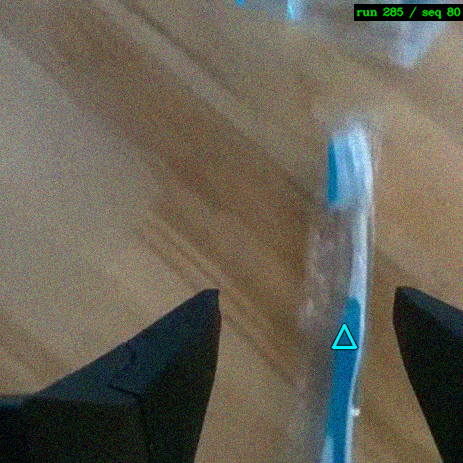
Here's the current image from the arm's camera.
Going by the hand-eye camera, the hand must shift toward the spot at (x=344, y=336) down.
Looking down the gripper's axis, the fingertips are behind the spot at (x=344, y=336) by 0.04 metres.
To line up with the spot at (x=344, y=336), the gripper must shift right.
